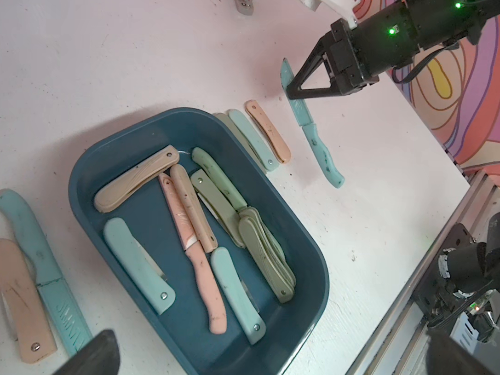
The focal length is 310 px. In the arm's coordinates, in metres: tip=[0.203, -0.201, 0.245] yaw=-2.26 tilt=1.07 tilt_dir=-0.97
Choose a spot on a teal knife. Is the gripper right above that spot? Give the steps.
Teal knife: at (299, 105)
Going straight down, the gripper lands at: (150, 362)
Error right in the picture ≈ 0.134 m
Error up in the picture ≈ 0.280 m
Picture right, in the arm's axes = (cos(yaw), sin(yaw)) = (cos(-2.26), sin(-2.26)) = (-0.636, -0.772)
Picture up, in the arm's axes = (-sin(yaw), cos(yaw)) = (0.772, -0.636)
Move = error right × picture right + error up × picture up = 0.134 × (-0.636, -0.772) + 0.280 × (0.772, -0.636) = (0.131, -0.282) m
New position = tip + move = (0.203, -0.201) + (0.131, -0.282) = (0.334, -0.483) m
Length of the move = √(0.131² + (-0.282)²) = 0.311 m
Lined up (within 0.02 m)? 0.311 ≥ 0.02, so no
